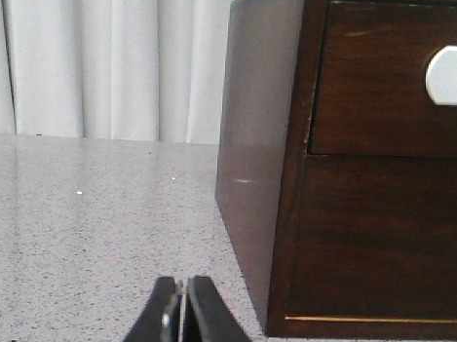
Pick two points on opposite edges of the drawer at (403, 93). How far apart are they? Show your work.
Real span ≈ 7.9 cm
Opposite edges: (401, 156), (406, 3)
Span in the image = √((406 − 401)² + (156 − 3)²) = 153 px
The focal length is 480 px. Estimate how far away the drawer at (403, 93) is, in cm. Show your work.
Distance = focal length × real span / span in the image = 480 × 7.9 / 153 = 24.8 cm
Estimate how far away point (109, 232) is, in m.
0.429
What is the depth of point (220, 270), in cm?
37.3
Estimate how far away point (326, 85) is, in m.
0.253
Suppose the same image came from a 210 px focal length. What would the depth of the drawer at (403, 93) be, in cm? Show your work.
Distance = focal length × real span / span in the image = 210 × 7.9 / 153 = 10.8 cm
